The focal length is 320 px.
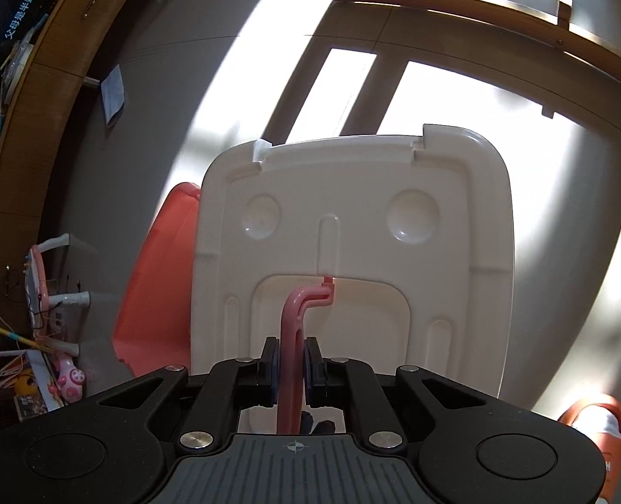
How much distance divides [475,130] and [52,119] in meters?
1.144

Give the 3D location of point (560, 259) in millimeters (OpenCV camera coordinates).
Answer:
(268, 4, 267)

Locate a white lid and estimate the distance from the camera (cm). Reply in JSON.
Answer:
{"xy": [355, 236], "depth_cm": 13.3}

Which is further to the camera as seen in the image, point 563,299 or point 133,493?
point 563,299

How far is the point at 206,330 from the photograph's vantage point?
163 mm

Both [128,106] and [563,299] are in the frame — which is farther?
[128,106]

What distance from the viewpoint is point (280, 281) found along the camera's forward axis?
0.148m

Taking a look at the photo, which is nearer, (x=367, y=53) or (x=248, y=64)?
(x=367, y=53)

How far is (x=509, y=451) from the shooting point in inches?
1.84

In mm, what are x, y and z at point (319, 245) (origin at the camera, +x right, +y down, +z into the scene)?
(4, -3, 139)

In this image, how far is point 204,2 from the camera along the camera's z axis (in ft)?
2.035

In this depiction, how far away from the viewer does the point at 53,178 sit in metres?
1.091

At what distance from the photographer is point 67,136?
1.042m

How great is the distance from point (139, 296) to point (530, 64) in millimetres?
594

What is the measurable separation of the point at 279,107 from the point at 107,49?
3.645ft

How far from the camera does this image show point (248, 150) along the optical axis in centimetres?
15.2

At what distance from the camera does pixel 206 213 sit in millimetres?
164

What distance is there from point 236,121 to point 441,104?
33.2 cm
